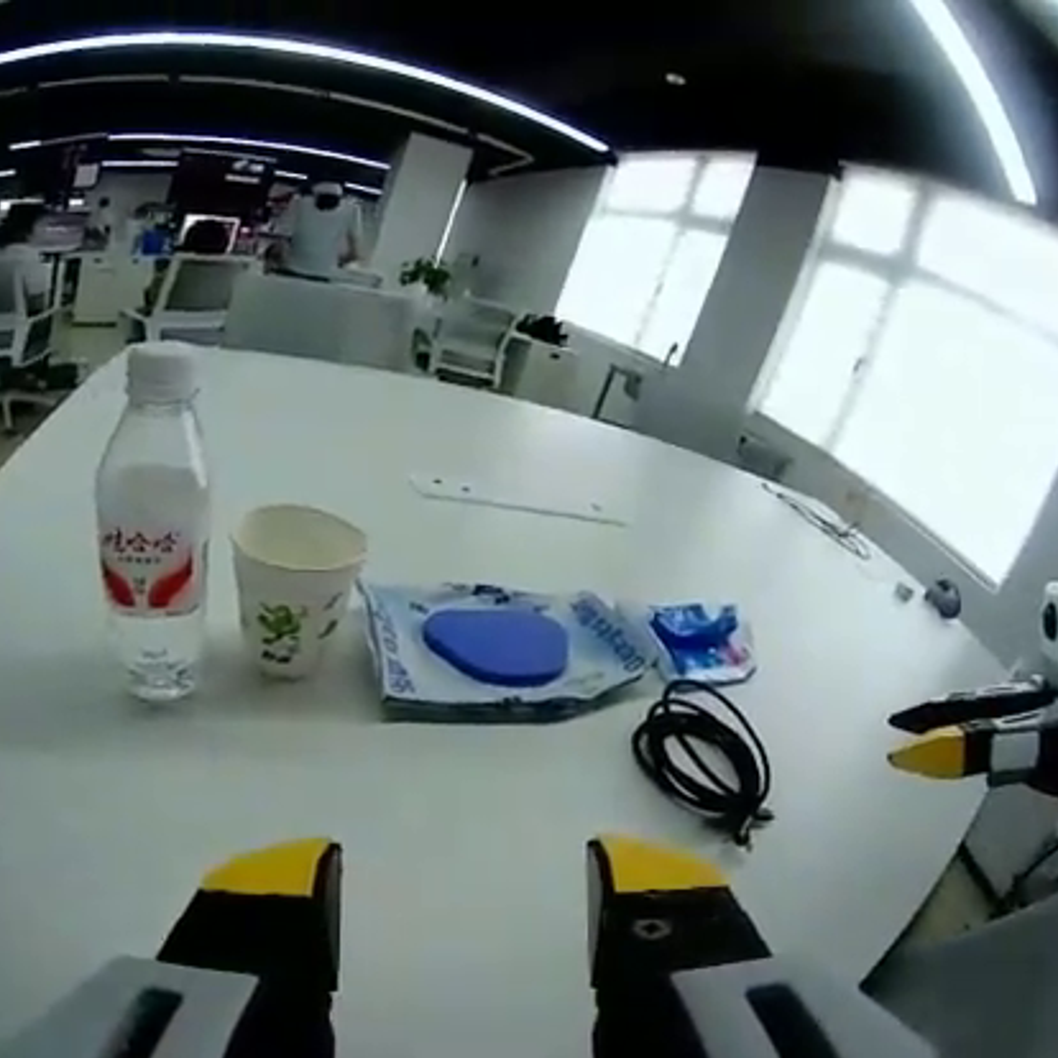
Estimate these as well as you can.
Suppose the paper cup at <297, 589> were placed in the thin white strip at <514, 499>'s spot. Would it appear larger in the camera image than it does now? no
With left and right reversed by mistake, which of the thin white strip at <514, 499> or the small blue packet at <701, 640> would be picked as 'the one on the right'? the thin white strip
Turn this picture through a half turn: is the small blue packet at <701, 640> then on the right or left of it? left
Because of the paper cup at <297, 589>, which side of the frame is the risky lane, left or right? left
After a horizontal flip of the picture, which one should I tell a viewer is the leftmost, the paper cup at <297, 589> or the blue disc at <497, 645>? the blue disc
